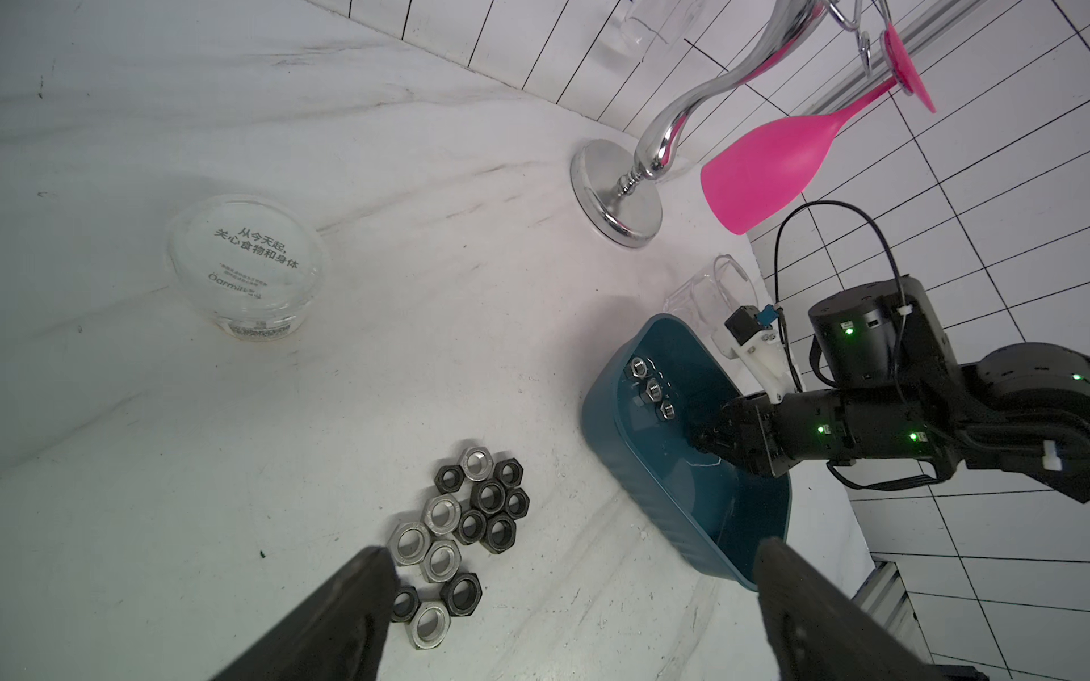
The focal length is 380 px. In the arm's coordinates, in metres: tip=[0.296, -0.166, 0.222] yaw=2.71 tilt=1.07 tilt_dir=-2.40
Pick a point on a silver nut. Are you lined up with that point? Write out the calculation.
Silver nut: pixel (440, 566)
Where the gripper would land if lowered vertically: (379, 554)
Error right in the image ≈ 0.041 m
Error up in the image ≈ -0.008 m
Image right, in the arm's axes = (cos(yaw), sin(yaw)) = (cos(2.71), sin(2.71)) = (-0.908, 0.418)
Image up, in the arm's axes = (-sin(yaw), cos(yaw)) = (-0.418, -0.908)
Move = error right · image right + error up · image up = 0.041 · (-0.908, 0.418) + (-0.008) · (-0.418, -0.908) = (-0.034, 0.024) m
New position = tip + move = (0.296, -0.166) + (-0.034, 0.024) = (0.262, -0.142) m
Length of the move = √((-0.034)² + 0.024²) = 0.042 m
Lined up (within 0.02 m)? 0.042 ≥ 0.02, so no
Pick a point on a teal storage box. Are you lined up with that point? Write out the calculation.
Teal storage box: pixel (713, 507)
Where the gripper would land if lowered vertically: (379, 554)
Error right in the image ≈ 0.334 m
Error up in the image ≈ 0.042 m
Image right, in the arm's axes = (cos(yaw), sin(yaw)) = (cos(2.71), sin(2.71)) = (-0.908, 0.418)
Image up, in the arm's axes = (-sin(yaw), cos(yaw)) = (-0.418, -0.908)
Move = error right · image right + error up · image up = 0.334 · (-0.908, 0.418) + 0.042 · (-0.418, -0.908) = (-0.321, 0.101) m
New position = tip + move = (0.296, -0.166) + (-0.321, 0.101) = (-0.025, -0.065) m
Length of the move = √((-0.321)² + 0.101²) = 0.337 m
Lined up (within 0.02 m)? 0.337 ≥ 0.02, so no
